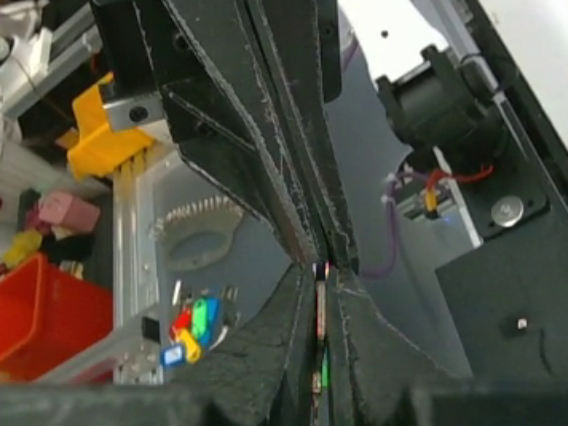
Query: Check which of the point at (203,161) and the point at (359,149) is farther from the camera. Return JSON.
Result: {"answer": "point at (359,149)"}
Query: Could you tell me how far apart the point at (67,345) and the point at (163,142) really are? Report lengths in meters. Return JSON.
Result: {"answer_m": 1.109}
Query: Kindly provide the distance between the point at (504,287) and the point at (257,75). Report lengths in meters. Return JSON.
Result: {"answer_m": 0.448}
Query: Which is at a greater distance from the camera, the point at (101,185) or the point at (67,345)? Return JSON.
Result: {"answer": "point at (101,185)"}
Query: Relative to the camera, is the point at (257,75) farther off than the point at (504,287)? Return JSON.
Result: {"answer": false}
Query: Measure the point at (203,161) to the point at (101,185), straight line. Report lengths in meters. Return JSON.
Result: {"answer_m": 2.482}
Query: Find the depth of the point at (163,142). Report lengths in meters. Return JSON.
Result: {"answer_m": 0.977}
